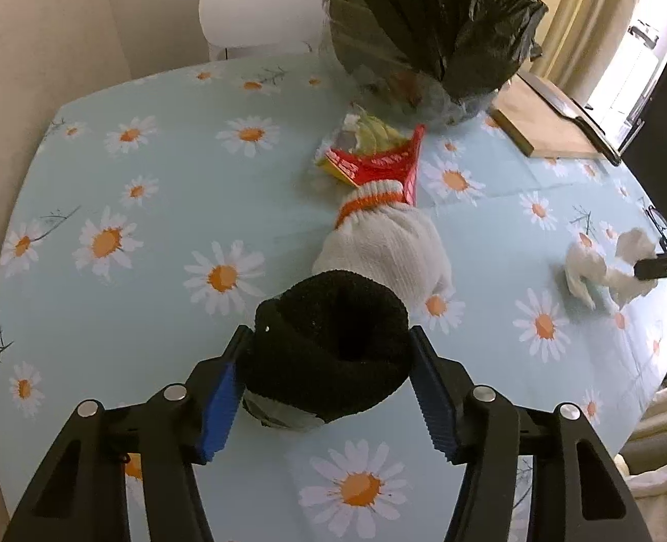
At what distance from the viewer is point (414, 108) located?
0.270 meters

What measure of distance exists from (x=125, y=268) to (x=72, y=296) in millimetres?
50

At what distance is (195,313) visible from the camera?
181mm

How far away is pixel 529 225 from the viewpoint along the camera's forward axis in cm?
26.1

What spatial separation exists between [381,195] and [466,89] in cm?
15.8

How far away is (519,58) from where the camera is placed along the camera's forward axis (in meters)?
0.198

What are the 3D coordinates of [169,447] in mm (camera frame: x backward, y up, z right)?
(-57, -41, -37)

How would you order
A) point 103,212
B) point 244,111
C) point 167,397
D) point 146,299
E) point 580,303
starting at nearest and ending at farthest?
point 167,397
point 146,299
point 103,212
point 580,303
point 244,111

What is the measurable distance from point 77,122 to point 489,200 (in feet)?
1.558

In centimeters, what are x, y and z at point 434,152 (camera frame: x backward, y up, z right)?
(-28.9, 11.8, 10.2)

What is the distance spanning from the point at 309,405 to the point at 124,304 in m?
0.150

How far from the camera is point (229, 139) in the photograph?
0.259 m

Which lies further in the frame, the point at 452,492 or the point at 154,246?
the point at 154,246

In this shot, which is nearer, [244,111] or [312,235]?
[312,235]

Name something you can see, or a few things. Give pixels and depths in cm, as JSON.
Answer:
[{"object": "daisy tablecloth", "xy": [125, 187], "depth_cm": 21.8}, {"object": "rolled black sock", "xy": [329, 355], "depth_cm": 10.5}, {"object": "black trash bag", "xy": [426, 29], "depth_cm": 18.2}, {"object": "orange cuff", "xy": [370, 202], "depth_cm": 18.1}, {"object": "red wrapper", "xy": [375, 167], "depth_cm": 24.3}, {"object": "white chair", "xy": [263, 8], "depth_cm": 67.4}]

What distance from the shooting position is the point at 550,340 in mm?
205

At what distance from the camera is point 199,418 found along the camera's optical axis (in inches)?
2.79

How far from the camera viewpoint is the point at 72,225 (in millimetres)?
194
